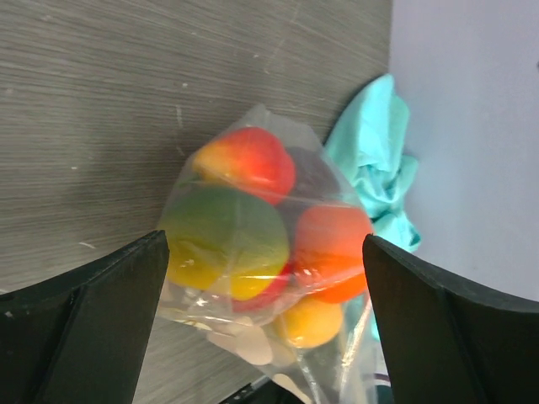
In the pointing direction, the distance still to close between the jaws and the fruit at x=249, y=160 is 7.5cm.
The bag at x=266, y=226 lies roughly 2.9cm from the fingertips.
